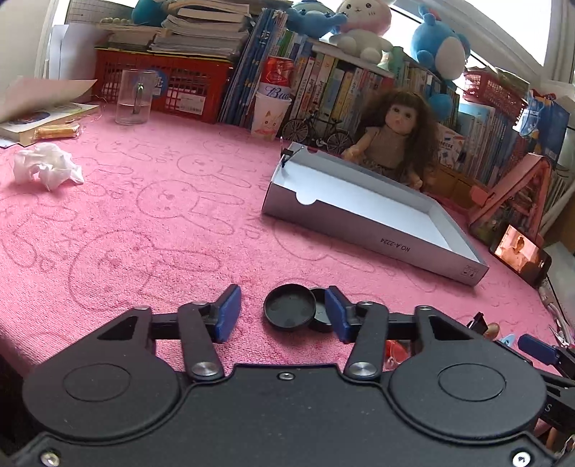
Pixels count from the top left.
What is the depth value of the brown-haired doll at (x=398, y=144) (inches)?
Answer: 20.6 in
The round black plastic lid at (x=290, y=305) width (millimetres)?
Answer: 32 mm
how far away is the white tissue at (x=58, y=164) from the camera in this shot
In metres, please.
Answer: 0.192 m
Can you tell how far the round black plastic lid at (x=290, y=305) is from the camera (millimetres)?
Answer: 164 mm
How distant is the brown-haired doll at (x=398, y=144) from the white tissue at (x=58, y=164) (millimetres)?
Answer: 586 mm
